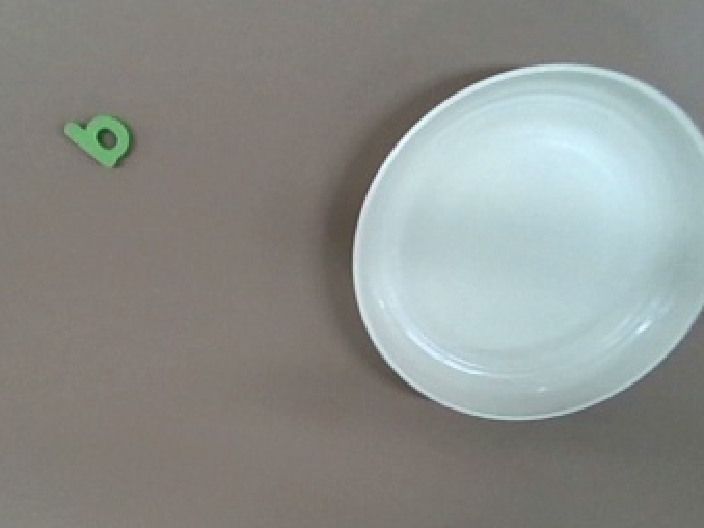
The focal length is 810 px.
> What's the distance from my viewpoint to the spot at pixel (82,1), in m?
~0.413 meters
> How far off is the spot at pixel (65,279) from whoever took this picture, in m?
~0.453 meters
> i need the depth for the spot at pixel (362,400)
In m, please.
~0.492 meters
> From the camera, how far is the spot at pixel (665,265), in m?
~0.473 meters
